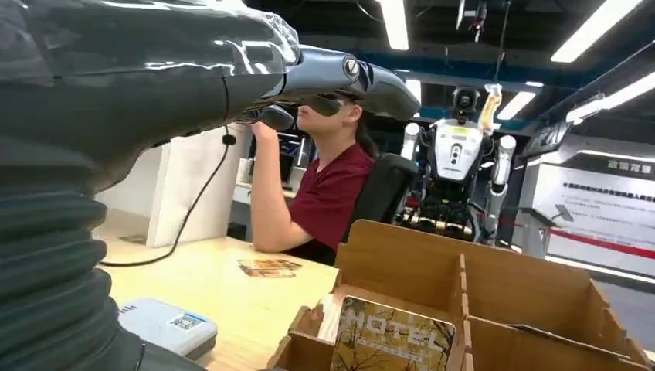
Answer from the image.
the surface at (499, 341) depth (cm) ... 18
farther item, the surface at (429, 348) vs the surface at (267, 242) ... surface at (267, 242)
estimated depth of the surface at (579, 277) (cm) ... 26
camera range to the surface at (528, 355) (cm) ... 18
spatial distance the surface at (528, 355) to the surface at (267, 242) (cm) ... 51
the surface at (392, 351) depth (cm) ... 14
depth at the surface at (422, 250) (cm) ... 30
